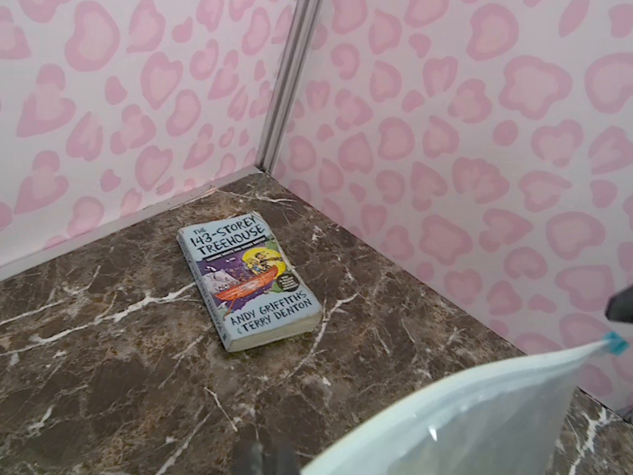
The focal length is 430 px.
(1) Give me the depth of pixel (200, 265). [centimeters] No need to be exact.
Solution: Close to 56 cm.
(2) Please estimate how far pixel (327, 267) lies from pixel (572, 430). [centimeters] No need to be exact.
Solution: The distance is about 38 cm.
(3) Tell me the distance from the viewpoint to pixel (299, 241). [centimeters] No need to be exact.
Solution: Close to 72 cm.
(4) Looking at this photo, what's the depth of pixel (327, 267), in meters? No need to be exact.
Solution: The depth is 0.70 m.
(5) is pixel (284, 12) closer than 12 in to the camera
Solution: nope
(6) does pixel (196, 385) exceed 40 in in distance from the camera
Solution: nope
